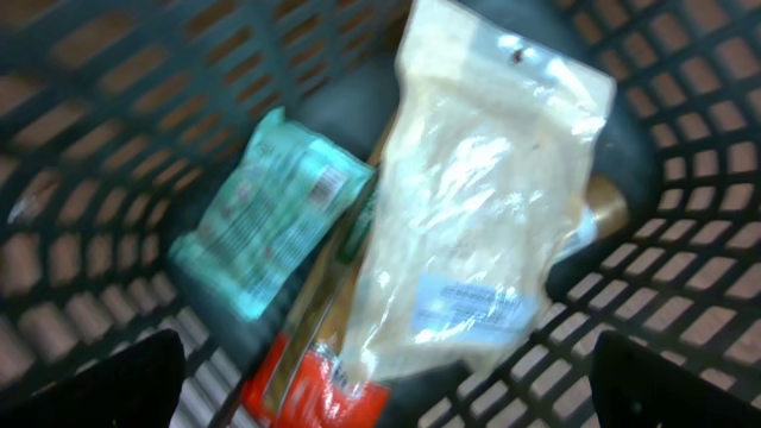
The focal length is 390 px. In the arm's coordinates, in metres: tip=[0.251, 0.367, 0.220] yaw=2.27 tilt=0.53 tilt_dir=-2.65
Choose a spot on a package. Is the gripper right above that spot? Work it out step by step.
Package: pixel (505, 107)
Spot straight below the gripper: (353, 287)
Offset right in the picture: about 0.093 m
Offset up in the picture: about 0.111 m
Picture right, in the arm's axes = (cos(yaw), sin(yaw)) = (cos(2.27), sin(2.27)) = (-0.644, 0.765)
Picture up, in the arm's axes = (-sin(yaw), cos(yaw)) = (-0.765, -0.644)
Move = offset right * picture right + offset up * picture up = 0.093 * (-0.644, 0.765) + 0.111 * (-0.765, -0.644) = (-0.145, 0.000) m
New position = tip + move = (0.251, 0.367) + (-0.145, 0.000) = (0.106, 0.367) m
Length of the move = sqrt((-0.145)^2 + 0.000^2) = 0.145 m
Lined up (within 0.02 m)? 0.145 >= 0.02, so no
